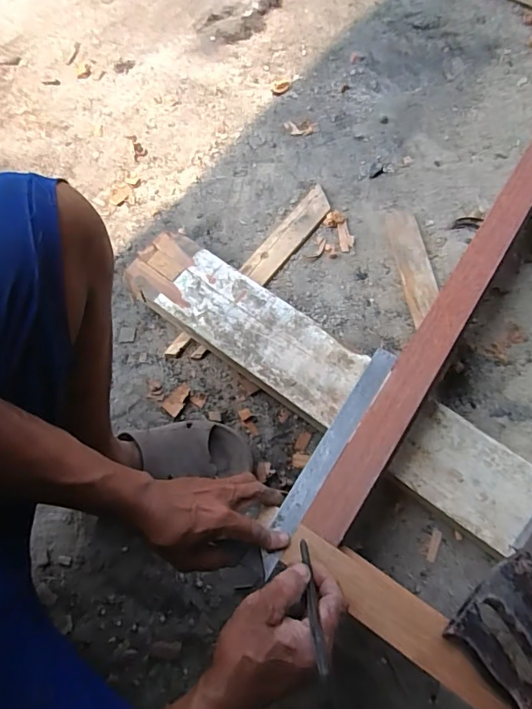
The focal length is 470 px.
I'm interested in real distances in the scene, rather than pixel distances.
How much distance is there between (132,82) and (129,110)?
82 millimetres

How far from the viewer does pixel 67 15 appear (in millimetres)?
1089

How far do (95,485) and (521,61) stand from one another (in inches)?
45.49

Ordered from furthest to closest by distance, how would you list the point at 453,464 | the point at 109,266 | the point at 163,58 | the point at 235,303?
the point at 163,58 → the point at 235,303 → the point at 453,464 → the point at 109,266

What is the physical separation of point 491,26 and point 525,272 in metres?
0.637

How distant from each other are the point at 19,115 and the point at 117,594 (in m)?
0.978

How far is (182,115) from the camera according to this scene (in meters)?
0.973

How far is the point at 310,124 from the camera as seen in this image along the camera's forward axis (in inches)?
37.17

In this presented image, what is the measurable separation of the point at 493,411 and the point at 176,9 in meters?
1.109

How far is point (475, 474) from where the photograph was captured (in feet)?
2.079

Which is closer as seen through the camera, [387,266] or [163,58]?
[387,266]

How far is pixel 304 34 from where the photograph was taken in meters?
1.035

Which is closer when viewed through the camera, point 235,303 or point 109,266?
point 109,266

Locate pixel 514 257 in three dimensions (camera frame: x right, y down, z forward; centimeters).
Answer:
(42.0, -16.6, 79.6)

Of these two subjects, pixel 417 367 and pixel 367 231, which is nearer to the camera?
pixel 417 367

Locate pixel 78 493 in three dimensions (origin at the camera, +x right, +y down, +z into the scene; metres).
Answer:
(-0.170, 0.125, 0.431)

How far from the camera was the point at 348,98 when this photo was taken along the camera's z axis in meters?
0.970

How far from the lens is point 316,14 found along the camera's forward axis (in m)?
1.049

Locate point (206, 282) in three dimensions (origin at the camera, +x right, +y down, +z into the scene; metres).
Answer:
(-0.096, -0.118, 0.757)

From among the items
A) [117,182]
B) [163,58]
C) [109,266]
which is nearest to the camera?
[109,266]

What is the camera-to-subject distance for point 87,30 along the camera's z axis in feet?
3.505

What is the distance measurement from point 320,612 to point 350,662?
273 millimetres

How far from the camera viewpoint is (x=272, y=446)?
2.395 ft
